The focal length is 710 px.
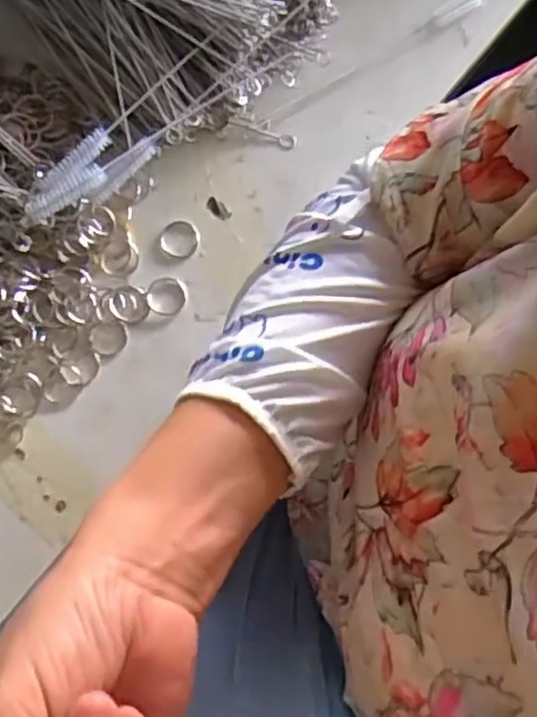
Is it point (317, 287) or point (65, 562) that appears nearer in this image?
point (65, 562)

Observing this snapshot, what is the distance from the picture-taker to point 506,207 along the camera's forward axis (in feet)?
0.932

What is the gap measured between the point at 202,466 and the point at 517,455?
114 millimetres

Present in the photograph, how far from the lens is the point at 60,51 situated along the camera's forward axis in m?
0.426

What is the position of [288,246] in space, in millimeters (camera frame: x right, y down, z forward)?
(9, -52, 328)

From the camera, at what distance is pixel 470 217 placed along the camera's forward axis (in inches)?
11.71

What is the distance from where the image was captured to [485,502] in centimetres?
24.2

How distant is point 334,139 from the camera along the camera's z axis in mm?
471

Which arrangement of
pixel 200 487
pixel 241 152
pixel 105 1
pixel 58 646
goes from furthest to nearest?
pixel 241 152, pixel 105 1, pixel 200 487, pixel 58 646

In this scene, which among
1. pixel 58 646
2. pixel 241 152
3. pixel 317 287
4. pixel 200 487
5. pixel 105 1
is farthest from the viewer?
pixel 241 152

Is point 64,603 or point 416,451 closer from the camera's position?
point 64,603

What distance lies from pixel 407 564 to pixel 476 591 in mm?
32

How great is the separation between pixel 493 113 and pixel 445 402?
121 millimetres

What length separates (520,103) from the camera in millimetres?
273

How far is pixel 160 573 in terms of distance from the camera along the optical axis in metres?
0.256

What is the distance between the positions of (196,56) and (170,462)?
27.3cm

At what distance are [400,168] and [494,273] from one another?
0.255 feet

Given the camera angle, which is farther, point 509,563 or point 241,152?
point 241,152

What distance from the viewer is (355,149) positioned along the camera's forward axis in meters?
0.473

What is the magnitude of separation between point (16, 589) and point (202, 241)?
238 mm

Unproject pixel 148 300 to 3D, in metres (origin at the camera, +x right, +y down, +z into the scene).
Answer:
(-0.076, -0.037, 0.449)

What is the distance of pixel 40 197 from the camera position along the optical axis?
408 mm

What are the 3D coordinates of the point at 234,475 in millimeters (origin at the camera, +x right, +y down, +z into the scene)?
(-13, 45, 282)
